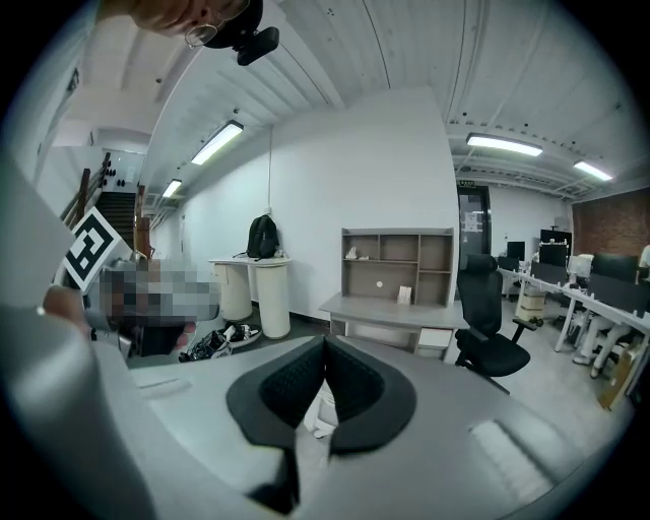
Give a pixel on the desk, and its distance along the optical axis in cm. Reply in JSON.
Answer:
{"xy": [391, 309], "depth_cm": 103.4}

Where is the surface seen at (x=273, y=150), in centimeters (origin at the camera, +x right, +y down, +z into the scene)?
(-66.7, -142.5, 168.0)

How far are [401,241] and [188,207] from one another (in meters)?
4.72

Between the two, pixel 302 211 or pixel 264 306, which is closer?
pixel 264 306

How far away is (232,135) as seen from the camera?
132.6 centimetres

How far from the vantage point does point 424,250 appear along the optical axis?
3.653 ft

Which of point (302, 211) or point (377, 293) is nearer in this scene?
point (377, 293)

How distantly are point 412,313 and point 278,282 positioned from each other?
109.8cm

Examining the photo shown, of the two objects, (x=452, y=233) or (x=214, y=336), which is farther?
(x=214, y=336)

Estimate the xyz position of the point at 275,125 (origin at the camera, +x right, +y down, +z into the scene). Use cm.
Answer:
(-68.0, -186.3, 164.5)

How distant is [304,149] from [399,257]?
1517 mm

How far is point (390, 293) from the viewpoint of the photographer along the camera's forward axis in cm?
126.0

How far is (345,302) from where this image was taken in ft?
3.95

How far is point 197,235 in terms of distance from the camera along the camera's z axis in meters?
2.81

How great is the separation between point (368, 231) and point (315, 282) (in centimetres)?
74.7

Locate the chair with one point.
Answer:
(494, 352)

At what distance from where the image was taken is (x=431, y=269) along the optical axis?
3.570 feet

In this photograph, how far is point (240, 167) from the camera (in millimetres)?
1990

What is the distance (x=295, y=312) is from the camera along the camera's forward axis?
1738mm
